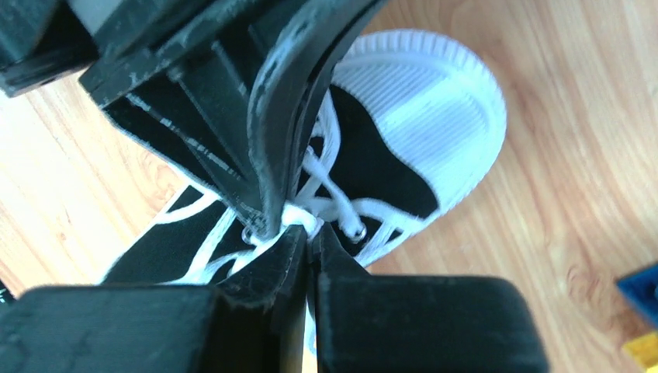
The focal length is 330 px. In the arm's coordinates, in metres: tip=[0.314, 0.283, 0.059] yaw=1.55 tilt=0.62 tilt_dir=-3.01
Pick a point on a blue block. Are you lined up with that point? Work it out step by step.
Blue block: pixel (638, 285)
Spot straight below the gripper: (324, 195)
Gap right in the picture ≈ 0.166 m
Gap up in the picture ≈ -0.042 m
Picture right, in the arm's axes = (cos(yaw), sin(yaw)) = (cos(1.55), sin(1.55)) = (0.021, 1.000)
Picture up, in the arm's axes = (-sin(yaw), cos(yaw)) = (-1.000, 0.021)
Move = gap right · picture right + gap up · picture up = 0.166 · (0.021, 1.000) + (-0.042) · (-1.000, 0.021) = (0.045, 0.165) m
New position = tip + move = (0.314, 0.283) + (0.045, 0.165) = (0.359, 0.448) m
Length of the move = √(0.045² + 0.165²) = 0.171 m
Lined up (within 0.02 m)? 0.171 ≥ 0.02, so no
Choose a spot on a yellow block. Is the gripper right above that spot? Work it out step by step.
Yellow block: pixel (640, 347)
Spot straight below the gripper: (324, 195)
Gap right in the picture ≈ 0.164 m
Gap up in the picture ≈ -0.070 m
Picture right, in the arm's axes = (cos(yaw), sin(yaw)) = (cos(1.55), sin(1.55)) = (0.021, 1.000)
Picture up, in the arm's axes = (-sin(yaw), cos(yaw)) = (-1.000, 0.021)
Move = gap right · picture right + gap up · picture up = 0.164 · (0.021, 1.000) + (-0.070) · (-1.000, 0.021) = (0.073, 0.163) m
New position = tip + move = (0.314, 0.283) + (0.073, 0.163) = (0.387, 0.446) m
Length of the move = √(0.073² + 0.163²) = 0.179 m
Lined up (within 0.02 m)? 0.179 ≥ 0.02, so no
